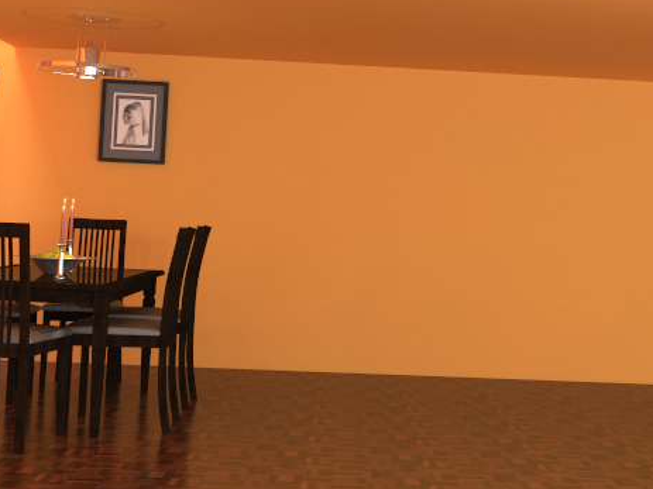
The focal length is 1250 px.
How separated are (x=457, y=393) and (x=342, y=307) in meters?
0.97

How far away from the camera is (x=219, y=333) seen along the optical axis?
23.0 feet

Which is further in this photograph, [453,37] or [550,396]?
[550,396]

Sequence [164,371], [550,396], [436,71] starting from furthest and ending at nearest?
[436,71], [550,396], [164,371]

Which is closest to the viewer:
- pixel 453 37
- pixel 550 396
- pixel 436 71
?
pixel 453 37

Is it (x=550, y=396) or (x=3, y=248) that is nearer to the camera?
(x=3, y=248)

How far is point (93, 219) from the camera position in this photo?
20.9ft

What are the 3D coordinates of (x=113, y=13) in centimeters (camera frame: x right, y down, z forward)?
(-93, -102, 554)

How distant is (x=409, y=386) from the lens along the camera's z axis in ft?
21.5

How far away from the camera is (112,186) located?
702 cm

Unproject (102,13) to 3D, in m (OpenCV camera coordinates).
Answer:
(-0.98, -1.02, 5.56)

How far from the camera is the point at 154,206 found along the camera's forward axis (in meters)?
7.02

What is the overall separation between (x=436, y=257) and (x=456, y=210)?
283 mm

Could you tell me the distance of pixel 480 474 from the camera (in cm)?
439

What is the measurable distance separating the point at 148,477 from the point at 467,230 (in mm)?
3214

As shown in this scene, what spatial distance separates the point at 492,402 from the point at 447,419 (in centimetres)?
61

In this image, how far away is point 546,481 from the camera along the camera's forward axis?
4.30 m

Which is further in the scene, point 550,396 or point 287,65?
point 287,65

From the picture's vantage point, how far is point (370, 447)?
190 inches

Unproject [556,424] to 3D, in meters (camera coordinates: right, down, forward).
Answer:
(1.01, 0.79, 5.48)

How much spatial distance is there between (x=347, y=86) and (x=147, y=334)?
2.48m

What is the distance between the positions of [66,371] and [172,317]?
1.58ft

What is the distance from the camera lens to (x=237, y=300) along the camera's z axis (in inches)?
276
